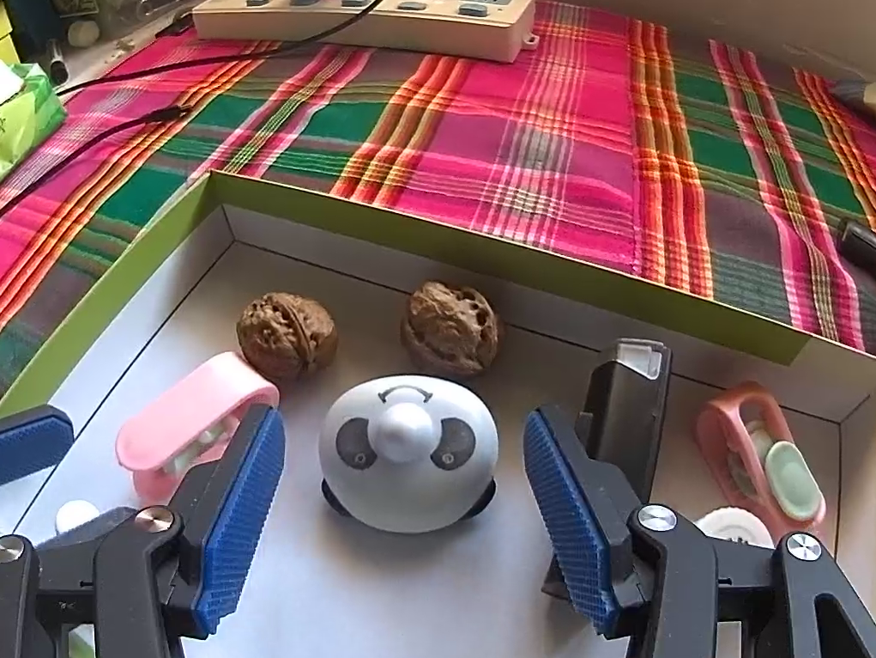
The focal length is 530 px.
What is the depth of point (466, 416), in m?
0.13
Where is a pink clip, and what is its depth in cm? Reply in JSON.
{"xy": [186, 429], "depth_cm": 12.5}
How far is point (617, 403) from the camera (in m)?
0.12
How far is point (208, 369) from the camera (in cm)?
13.8
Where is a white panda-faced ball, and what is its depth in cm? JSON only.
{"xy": [405, 448], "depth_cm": 12.1}
